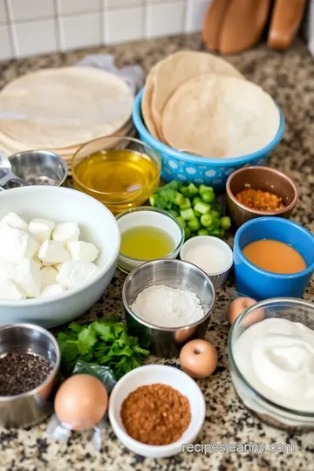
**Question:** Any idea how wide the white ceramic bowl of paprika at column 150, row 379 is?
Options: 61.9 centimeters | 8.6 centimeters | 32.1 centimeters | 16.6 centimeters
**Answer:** 8.6 centimeters

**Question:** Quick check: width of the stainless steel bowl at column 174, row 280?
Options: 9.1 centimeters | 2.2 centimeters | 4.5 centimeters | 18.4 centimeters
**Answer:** 9.1 centimeters

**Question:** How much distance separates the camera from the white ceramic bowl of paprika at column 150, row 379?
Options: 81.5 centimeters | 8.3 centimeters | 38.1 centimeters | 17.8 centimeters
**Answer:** 81.5 centimeters

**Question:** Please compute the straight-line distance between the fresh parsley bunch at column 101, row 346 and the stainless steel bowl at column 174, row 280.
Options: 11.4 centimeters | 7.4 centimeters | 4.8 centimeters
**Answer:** 11.4 centimeters

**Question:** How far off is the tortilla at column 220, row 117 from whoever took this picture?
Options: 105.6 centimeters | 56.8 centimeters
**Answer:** 105.6 centimeters

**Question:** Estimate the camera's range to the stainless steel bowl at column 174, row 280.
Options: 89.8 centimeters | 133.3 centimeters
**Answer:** 89.8 centimeters

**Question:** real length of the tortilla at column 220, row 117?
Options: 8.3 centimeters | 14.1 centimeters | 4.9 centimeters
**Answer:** 14.1 centimeters

